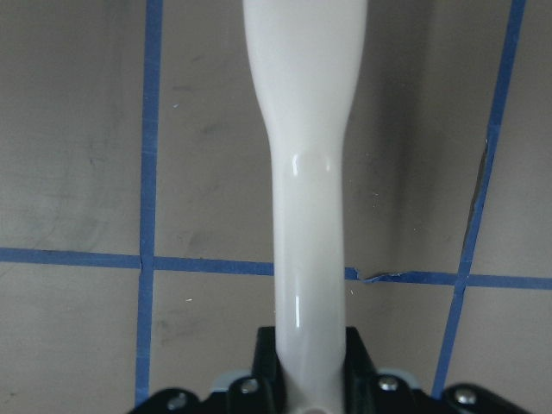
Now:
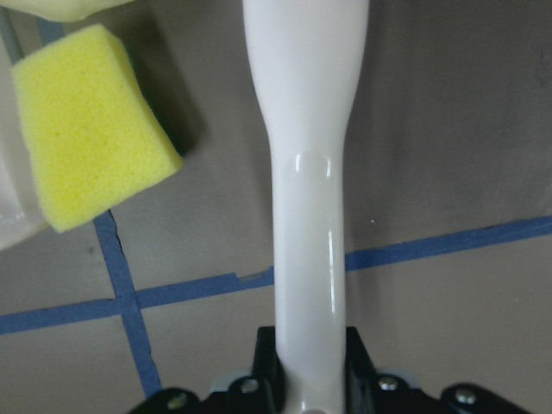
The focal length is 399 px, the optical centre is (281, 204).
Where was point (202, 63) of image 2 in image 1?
out of view
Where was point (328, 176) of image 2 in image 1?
moved
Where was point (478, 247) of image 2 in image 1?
[41, 263]
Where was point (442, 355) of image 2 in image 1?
[12, 338]
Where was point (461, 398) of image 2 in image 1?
on the gripper
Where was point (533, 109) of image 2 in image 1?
[85, 177]
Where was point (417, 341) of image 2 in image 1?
out of view
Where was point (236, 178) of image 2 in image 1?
out of view
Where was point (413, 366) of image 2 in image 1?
out of view
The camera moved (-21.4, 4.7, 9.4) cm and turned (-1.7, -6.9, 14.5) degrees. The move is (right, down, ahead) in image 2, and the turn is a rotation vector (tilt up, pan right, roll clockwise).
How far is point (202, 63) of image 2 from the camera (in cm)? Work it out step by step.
Same point in image 1: out of view, so can't triangulate
Estimated depth: about 17.0 cm
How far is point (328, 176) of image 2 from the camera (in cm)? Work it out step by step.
Same point in image 1: it moved, so can't triangulate
Estimated depth: about 13.3 cm
